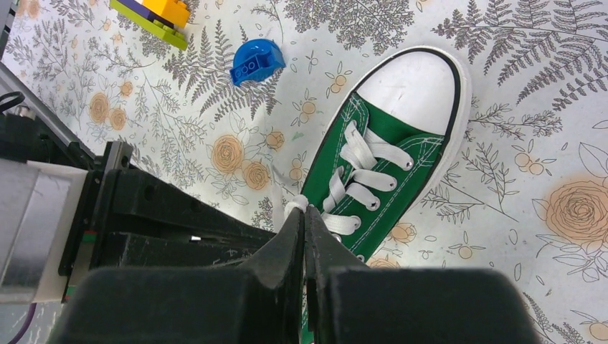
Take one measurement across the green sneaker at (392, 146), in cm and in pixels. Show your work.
True size: about 8.9 cm
Endpoints: (343, 104), (436, 183)
Size in pixels = sqrt((436 - 343)^2 + (183 - 104)^2) = 122 px
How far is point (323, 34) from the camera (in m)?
0.275
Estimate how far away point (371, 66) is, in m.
0.258
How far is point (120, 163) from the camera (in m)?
0.158
